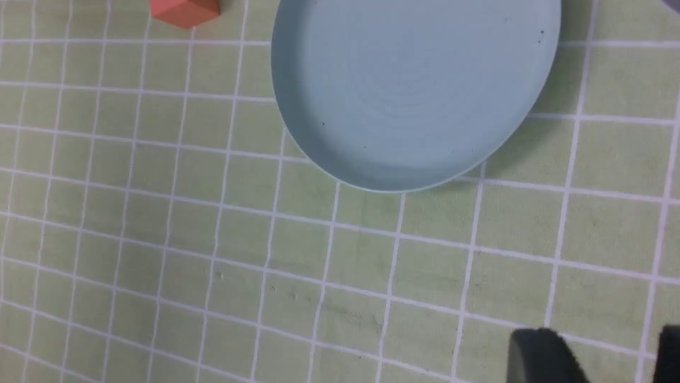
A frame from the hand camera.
From the viewpoint of this photo, pixel <605, 223> is 34 cm away.
Along the camera's viewing axis, pixel <74, 214> is 56 cm out.
Seen from the camera, pixel <275, 227> lies at a depth of 45 cm.
The distance from the camera to pixel <210, 146> is 49 cm.
Looking through the camera, pixel <424, 129> is about 40 cm away.
Measured point to point, pixel <244, 315> and pixel <424, 129> are 18 cm apart.
The 3D distance between pixel <605, 223> and pixel <275, 227> comes to 22 cm.
The depth of pixel <183, 281> is 49 cm.
